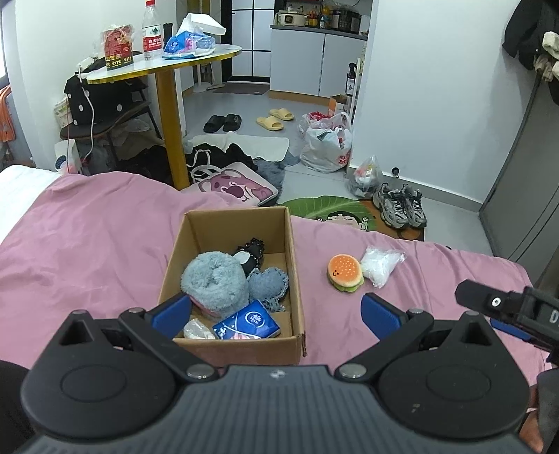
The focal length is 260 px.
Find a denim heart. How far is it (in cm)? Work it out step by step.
Pixel: (269, 286)
Edge pixels: (267, 268), (270, 311)
Apparent size = √((270 − 267)² + (311 − 268)²) = 43 px
Actual size ≈ 5.9 cm
Depth = focal length × actual size ÷ apparent size = 260 × 5.9 ÷ 43 = 35.7 cm
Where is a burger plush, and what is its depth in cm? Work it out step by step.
Pixel: (344, 272)
Edge pixels: (326, 273), (362, 273)
Apparent size = 362 − 326 = 36 px
Actual size ≈ 5.3 cm
Depth = focal length × actual size ÷ apparent size = 260 × 5.3 ÷ 36 = 38.3 cm
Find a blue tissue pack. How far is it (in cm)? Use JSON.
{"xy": [246, 321], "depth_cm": 29.9}
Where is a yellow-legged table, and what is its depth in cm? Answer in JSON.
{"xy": [171, 115], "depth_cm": 83.9}
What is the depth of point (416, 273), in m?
0.382
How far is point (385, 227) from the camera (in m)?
1.106
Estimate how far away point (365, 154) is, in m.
1.261
